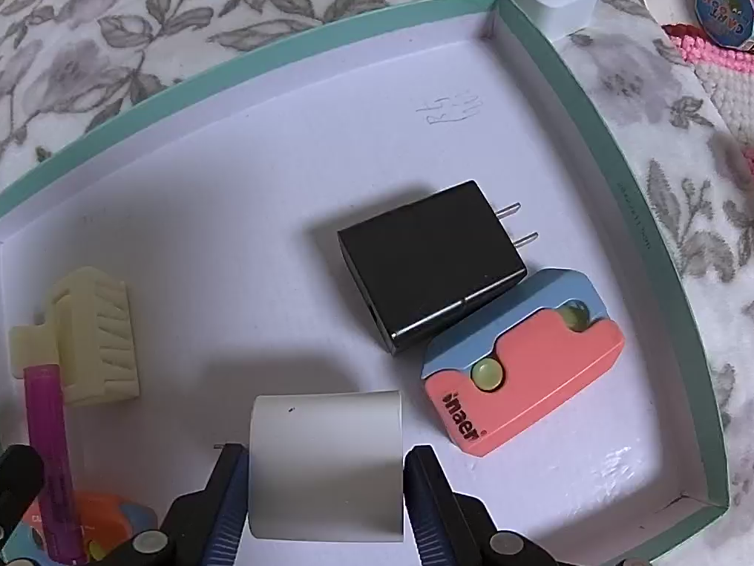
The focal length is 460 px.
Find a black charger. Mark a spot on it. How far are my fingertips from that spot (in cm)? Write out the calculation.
Where the fingertips would meet: at (326, 462), depth ≈ 12.9 cm
Black charger: at (430, 267), depth ≈ 13.6 cm
Ahead = object depth - fingertip depth = 13.6 - 12.9 = 0.7 cm
Right of the fingertips ≈ 3.2 cm
Down from the fingertips ≈ -5.8 cm
Straight-line distance = sqrt(ahead^2 + right^2 + down^2) = sqrt(0.7^2 + 3.2^2 + (-5.8)^2) = 6.7 cm
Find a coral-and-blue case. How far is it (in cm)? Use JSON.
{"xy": [522, 385], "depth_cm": 13.4}
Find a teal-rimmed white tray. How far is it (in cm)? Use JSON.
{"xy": [611, 170], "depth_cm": 13.8}
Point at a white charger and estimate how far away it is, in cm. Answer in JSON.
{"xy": [326, 467], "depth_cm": 11.4}
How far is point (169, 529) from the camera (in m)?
0.083
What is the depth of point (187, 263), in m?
0.183
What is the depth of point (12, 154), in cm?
21.7
